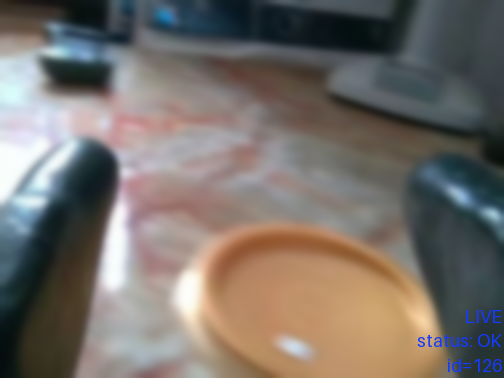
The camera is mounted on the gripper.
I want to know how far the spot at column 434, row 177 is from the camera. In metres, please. around 0.100m
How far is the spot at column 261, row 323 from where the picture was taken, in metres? around 0.248m
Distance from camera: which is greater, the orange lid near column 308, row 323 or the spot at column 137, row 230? the spot at column 137, row 230
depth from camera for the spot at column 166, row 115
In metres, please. around 0.576m
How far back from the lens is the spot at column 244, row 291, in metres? around 0.268m
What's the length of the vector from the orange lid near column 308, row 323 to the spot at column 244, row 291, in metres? around 0.035m
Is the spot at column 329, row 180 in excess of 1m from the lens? no
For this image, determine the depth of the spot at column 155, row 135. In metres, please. around 0.523m
